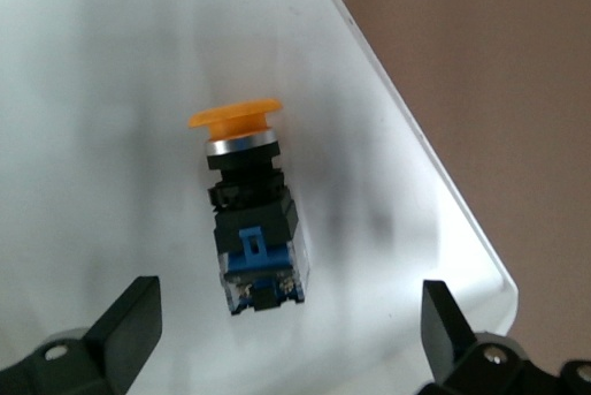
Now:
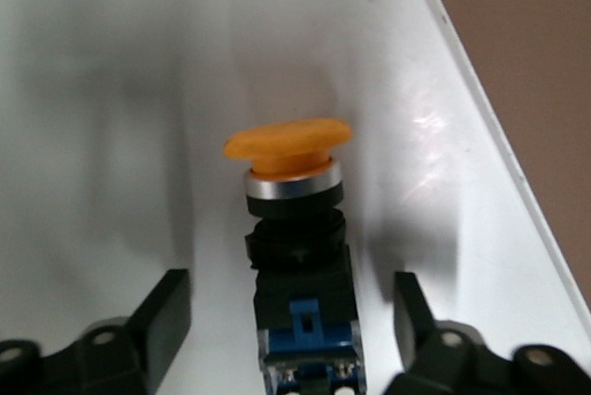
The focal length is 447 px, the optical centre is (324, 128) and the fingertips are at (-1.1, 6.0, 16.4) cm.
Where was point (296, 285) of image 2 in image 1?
[244, 217]
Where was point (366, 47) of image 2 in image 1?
[297, 48]
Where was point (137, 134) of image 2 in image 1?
[125, 115]
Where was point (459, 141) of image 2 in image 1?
[375, 113]
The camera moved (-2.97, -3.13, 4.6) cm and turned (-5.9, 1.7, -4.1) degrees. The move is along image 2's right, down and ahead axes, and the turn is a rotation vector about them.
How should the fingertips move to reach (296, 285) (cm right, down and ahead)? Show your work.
Match in image 1: (244, 217)
Lens distortion: small
Without the rotation = (244, 217) rotated by (5.9, -1.7, 4.1) degrees = (227, 164)
Parallax in y = 164 - 285 = -121 px
Pixels from centre = 164 - 128 = 36 px
Depth = (focal length * move down - pixels from centre * move ahead) / parallax = (447 * (-3.13) - 36 * 4.6) / (-121) = (-1399.11 - 165.6) / (-121) = -1564.71 / (-121) = 12.9 cm
Right of the camera = (x - centre x) * depth / focal length = (296 - 324) * 12.9 / 447 = -0.8 cm
Down from the camera = (y - centre y) * depth / focal length = (285 - 128) * 12.9 / 447 = 4.5 cm
Offset = (right, down, depth) - fingertips = (-0.8, 4.5, 12.9) - (-1.1, 6.0, 16.4) = (0.3, -1.5, -3.5) cm
Between the fingers? maybe
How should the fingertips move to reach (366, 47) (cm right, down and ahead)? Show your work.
Match in image 1: (297, 48)
Lens distortion: small
Without the rotation = (297, 48) rotated by (5.9, -1.7, 4.1) degrees = (290, -3)
Parallax in x = 290 - 366 = -76 px
Pixels from centre = 290 - 324 = -34 px
Depth = (focal length * move right - pixels from centre * move ahead) / parallax = (447 * (-2.97) - (-34) * 4.6) / (-76) = (-1327.59 - (-156.4)) / (-76) = -1171.19 / (-76) = 15.4 cm
Right of the camera = (x - centre x) * depth / focal length = (366 - 324) * 15.4 / 447 = 1.4 cm
Down from the camera = (y - centre y) * depth / focal length = (47 - 128) * 15.4 / 447 = -2.8 cm
Offset = (right, down, depth) - fingertips = (1.4, -2.8, 15.4) - (-1.1, 6.0, 16.4) = (2.5, -8.8, -1.0) cm
Between the fingers? no
